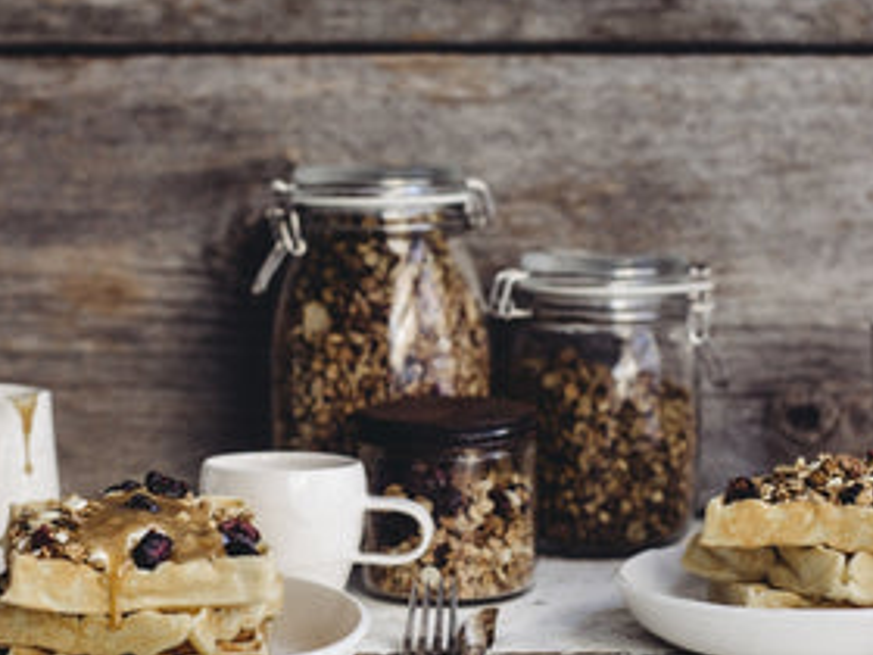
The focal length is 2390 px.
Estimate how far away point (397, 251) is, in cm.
122.4
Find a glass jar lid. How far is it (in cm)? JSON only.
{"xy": [372, 201], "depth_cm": 121.3}
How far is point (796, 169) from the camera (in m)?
1.323
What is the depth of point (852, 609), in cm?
102.4
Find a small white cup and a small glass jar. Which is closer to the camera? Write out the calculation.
Small white cup: pixel (313, 509), depth ≈ 110.9 cm
Small glass jar: pixel (609, 391), depth ≈ 123.2 cm
Depths: 110.9 < 123.2
Closer to the camera: small white cup
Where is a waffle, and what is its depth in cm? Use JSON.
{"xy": [129, 581], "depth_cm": 97.5}
